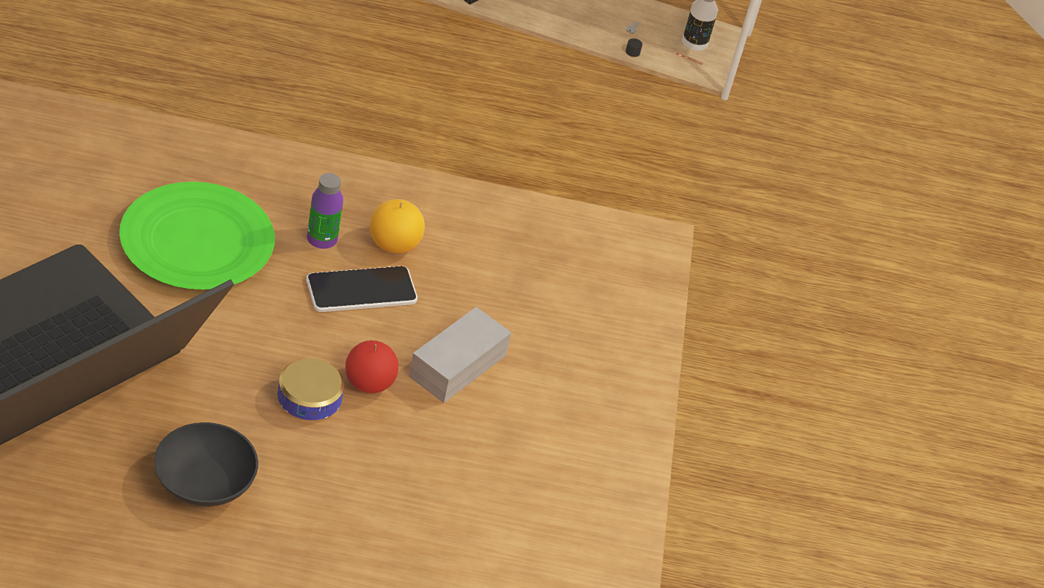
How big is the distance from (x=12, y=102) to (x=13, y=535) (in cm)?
79.1

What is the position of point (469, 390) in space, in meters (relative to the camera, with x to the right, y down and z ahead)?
(-0.071, 0.130, 2.743)

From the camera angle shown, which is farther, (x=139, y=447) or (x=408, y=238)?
(x=408, y=238)

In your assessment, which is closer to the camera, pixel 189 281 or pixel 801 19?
pixel 189 281

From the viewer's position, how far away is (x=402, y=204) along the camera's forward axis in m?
2.87

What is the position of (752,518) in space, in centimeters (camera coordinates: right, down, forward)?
(39.7, 38.5, 351.2)

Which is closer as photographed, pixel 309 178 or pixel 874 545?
pixel 309 178

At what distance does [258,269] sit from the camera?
9.235ft

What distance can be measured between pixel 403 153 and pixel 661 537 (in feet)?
5.15

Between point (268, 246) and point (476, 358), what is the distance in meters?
0.35

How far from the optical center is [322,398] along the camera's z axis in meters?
2.64

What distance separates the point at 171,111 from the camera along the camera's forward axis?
13.086 feet

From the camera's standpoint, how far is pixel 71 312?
270.4 cm

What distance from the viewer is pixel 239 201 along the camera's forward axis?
2.90 m

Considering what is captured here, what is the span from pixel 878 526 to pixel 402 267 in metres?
1.13

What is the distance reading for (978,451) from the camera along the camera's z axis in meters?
3.71

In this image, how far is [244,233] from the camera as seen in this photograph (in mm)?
2872

